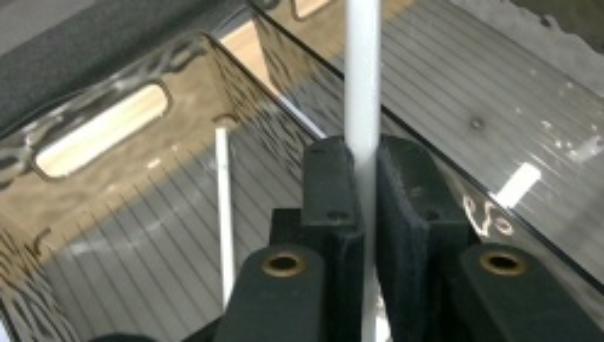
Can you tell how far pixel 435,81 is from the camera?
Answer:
35.3 centimeters.
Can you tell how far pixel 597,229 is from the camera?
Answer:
28.4 centimeters.
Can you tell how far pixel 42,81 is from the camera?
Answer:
139.2 centimeters.
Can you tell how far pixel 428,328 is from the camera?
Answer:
7.8 centimeters.
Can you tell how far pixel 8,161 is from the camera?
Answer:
27.9 centimeters.
